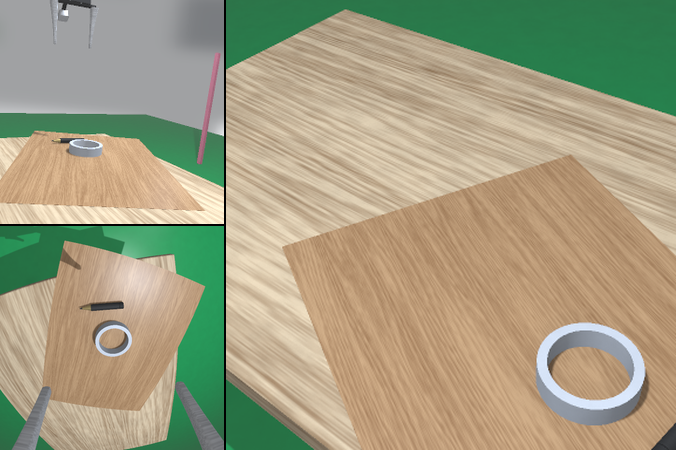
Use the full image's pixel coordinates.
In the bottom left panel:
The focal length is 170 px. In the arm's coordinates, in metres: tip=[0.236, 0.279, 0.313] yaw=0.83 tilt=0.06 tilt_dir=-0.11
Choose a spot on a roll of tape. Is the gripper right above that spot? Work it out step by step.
Roll of tape: pixel (116, 350)
Going straight down, the gripper lands at: (99, 292)
Gap right in the picture ≈ 0.043 m
Gap up in the picture ≈ -0.160 m
Picture right, in the arm's axes = (cos(yaw), sin(yaw)) = (cos(0.83), sin(0.83)) = (0.675, 0.738)
Picture up, in the arm's axes = (-sin(yaw), cos(yaw)) = (-0.738, 0.675)
Move = gap right * picture right + gap up * picture up = 0.043 * (0.675, 0.738) + (-0.160) * (-0.738, 0.675) = (0.147, -0.076) m
Goal = tip + move = (0.236, 0.279) + (0.147, -0.076) = (0.383, 0.203) m
Distance to move = sqrt(0.147^2 + (-0.076)^2) = 0.165 m
Lined up (within 0.02 m)? 0.165 >= 0.02, so no
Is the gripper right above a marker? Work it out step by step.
Marker: pixel (104, 306)
Going straight down, the gripper lands at: (99, 292)
Gap right in the picture ≈ 0.010 m
Gap up in the picture ≈ -0.032 m
Picture right, in the arm's axes = (cos(yaw), sin(yaw)) = (cos(0.83), sin(0.83)) = (0.675, 0.738)
Picture up, in the arm's axes = (-sin(yaw), cos(yaw)) = (-0.738, 0.675)
Move = gap right * picture right + gap up * picture up = 0.010 * (0.675, 0.738) + (-0.032) * (-0.738, 0.675) = (0.030, -0.014) m
Goal = tip + move = (0.236, 0.279) + (0.030, -0.014) = (0.266, 0.265) m
Distance to move = sqrt(0.030^2 + (-0.014)^2) = 0.033 m
Lined up (within 0.02 m)? 0.033 >= 0.02, so no
